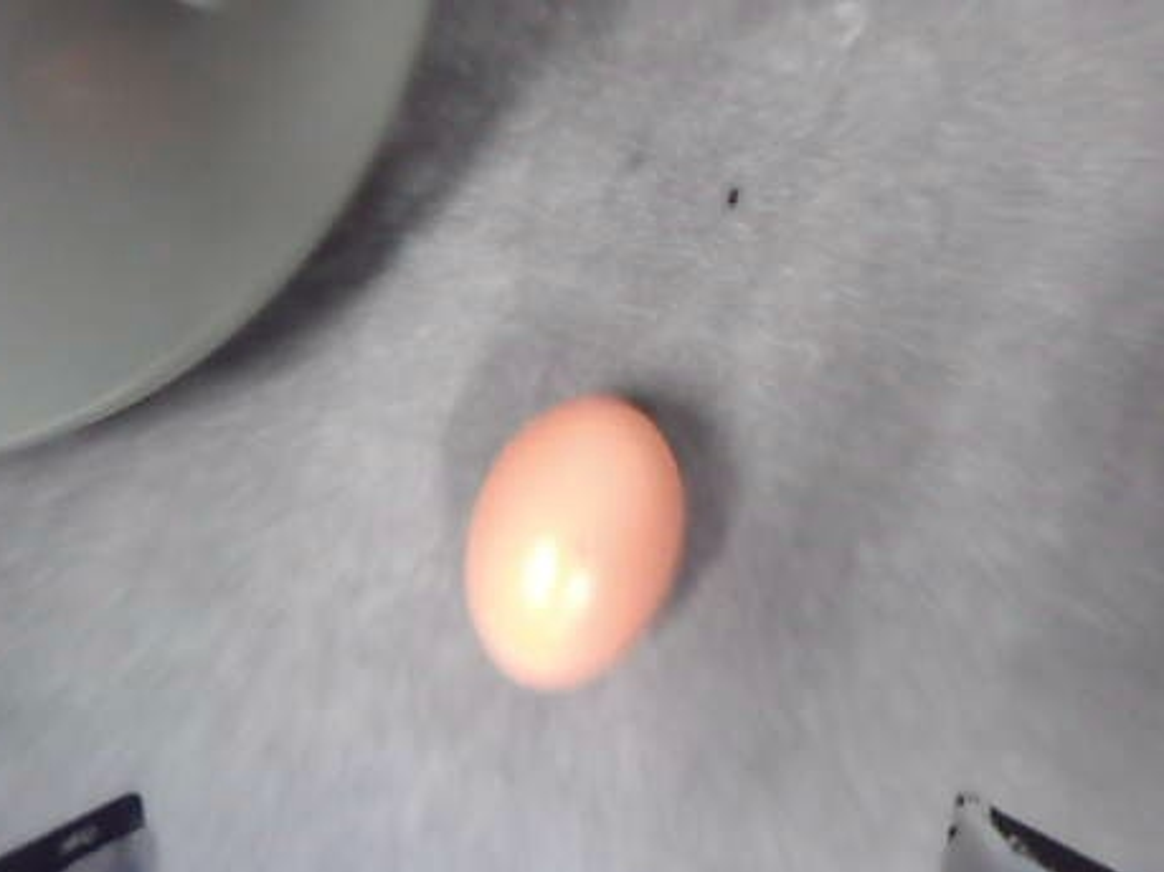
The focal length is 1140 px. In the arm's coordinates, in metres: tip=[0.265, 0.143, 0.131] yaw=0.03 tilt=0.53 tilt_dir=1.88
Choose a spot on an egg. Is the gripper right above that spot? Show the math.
Egg: pixel (576, 541)
Where the gripper would land: (634, 796)
Offset right in the picture ≈ -0.008 m
Offset up in the picture ≈ 0.050 m
Picture right, in the arm's axes = (cos(yaw), sin(yaw)) = (cos(0.03), sin(0.03)) = (1.000, 0.030)
Picture up, in the arm's axes = (-sin(yaw), cos(yaw)) = (-0.030, 1.000)
Move = offset right · picture right + offset up · picture up = -0.008 · (1.000, 0.030) + 0.050 · (-0.030, 1.000) = (-0.009, 0.050) m
Goal = tip + move = (0.265, 0.143) + (-0.009, 0.050) = (0.256, 0.193) m
Length of the move = √((-0.009)² + 0.050²) = 0.051 m
Lined up (within 0.02 m)? 0.051 ≥ 0.02, so no
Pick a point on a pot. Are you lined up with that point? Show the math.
Pot: pixel (26, 204)
Where the gripper would land: (634, 796)
Offset right in the picture ≈ -0.090 m
Offset up in the picture ≈ 0.095 m
Picture right, in the arm's axes = (cos(yaw), sin(yaw)) = (cos(0.03), sin(0.03)) = (1.000, 0.030)
Picture up, in the arm's axes = (-sin(yaw), cos(yaw)) = (-0.030, 1.000)
Move = offset right · picture right + offset up · picture up = -0.090 · (1.000, 0.030) + 0.095 · (-0.030, 1.000) = (-0.093, 0.092) m
Goal = tip + move = (0.265, 0.143) + (-0.093, 0.092) = (0.172, 0.235) m
Length of the move = √((-0.093)² + 0.092²) = 0.131 m
Lined up (within 0.02 m)? 0.131 ≥ 0.02, so no
